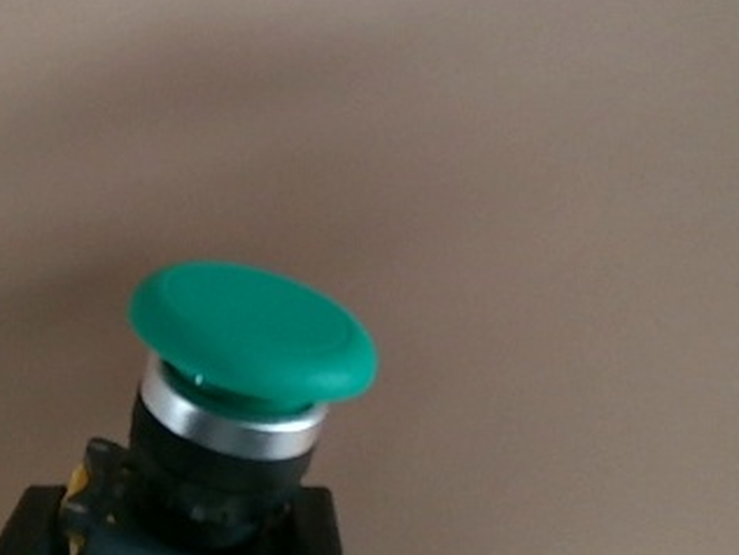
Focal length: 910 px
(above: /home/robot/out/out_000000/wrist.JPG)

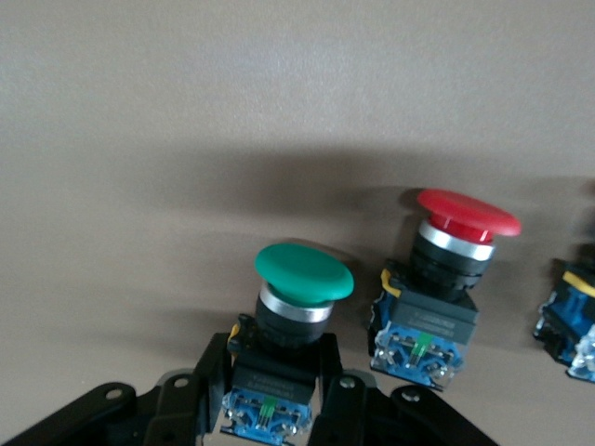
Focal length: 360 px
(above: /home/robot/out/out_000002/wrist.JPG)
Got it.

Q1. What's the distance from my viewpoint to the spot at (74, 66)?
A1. Around 16.1 centimeters.

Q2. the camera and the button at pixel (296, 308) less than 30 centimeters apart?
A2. Yes.

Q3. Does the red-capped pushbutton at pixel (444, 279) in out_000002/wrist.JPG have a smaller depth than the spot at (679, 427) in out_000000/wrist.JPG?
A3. Yes.

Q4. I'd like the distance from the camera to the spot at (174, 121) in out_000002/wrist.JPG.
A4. Around 16.2 centimeters.

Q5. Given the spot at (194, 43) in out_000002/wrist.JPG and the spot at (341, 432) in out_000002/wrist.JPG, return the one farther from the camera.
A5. The spot at (194, 43) in out_000002/wrist.JPG.

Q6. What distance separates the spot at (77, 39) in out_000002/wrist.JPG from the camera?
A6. Around 15.8 centimeters.

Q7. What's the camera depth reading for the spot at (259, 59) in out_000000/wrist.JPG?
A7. Around 32.8 centimeters.

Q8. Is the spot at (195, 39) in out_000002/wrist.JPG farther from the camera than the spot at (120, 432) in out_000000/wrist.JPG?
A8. No.

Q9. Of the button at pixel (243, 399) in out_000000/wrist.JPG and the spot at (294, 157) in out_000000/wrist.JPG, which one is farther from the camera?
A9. The spot at (294, 157) in out_000000/wrist.JPG.

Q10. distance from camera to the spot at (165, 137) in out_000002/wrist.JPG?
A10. Around 16.5 centimeters.

